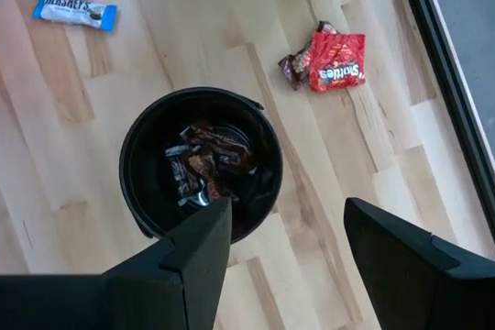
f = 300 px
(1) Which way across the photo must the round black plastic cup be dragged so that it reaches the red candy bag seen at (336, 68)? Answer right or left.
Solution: right
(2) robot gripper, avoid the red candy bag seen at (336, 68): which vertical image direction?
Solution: down
